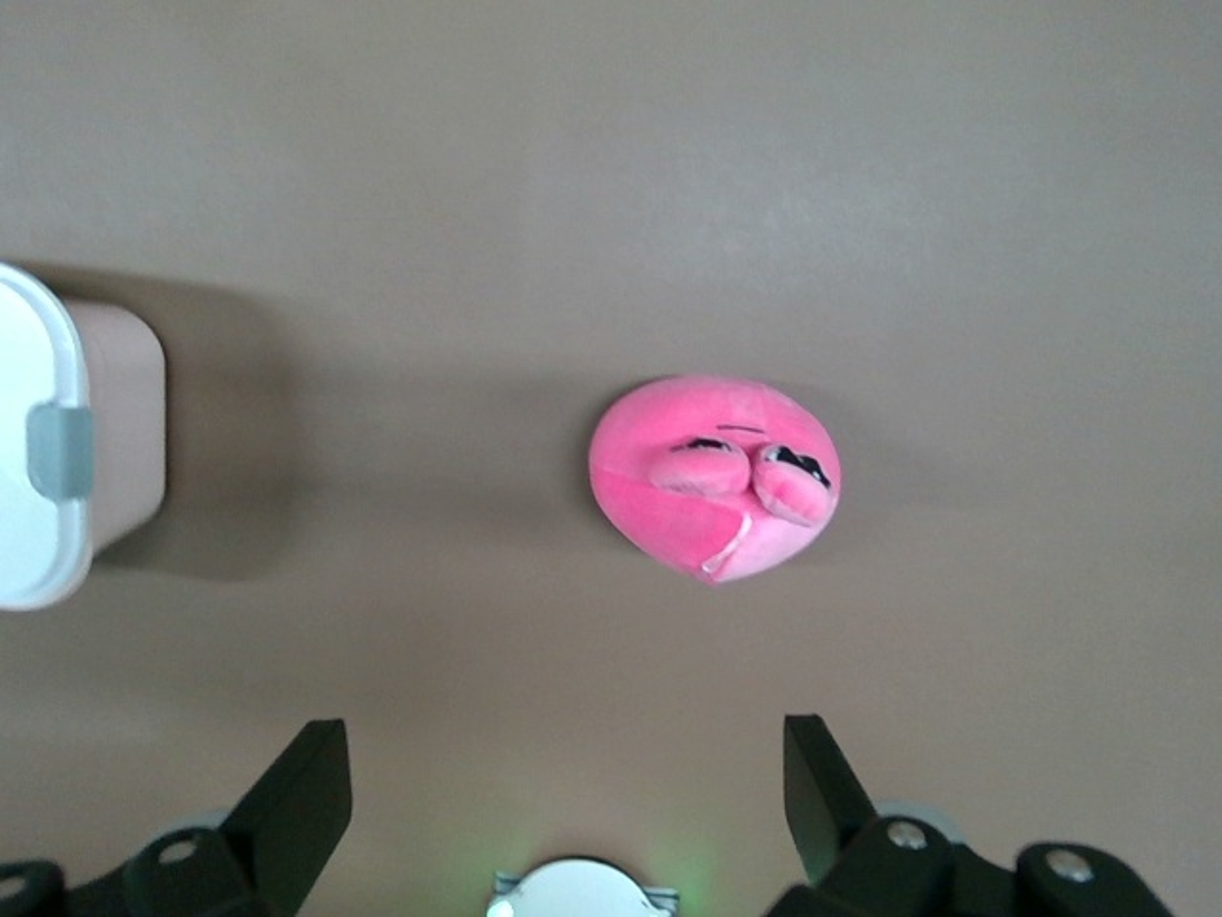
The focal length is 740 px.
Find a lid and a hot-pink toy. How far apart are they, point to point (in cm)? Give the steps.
Lid: at (44, 383), depth ≈ 48.9 cm
Hot-pink toy: at (715, 469), depth ≈ 44.6 cm
Difference across the image ≈ 44.5 cm
Depth difference = 48.9 − 44.6 = 4.3 cm
Straight-line distance = √(difference across the image² + depth difference²) = √(44.5² + 4.3²) = 44.7 cm
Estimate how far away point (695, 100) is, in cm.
57.0
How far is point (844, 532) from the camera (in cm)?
64.7
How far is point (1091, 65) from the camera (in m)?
0.55
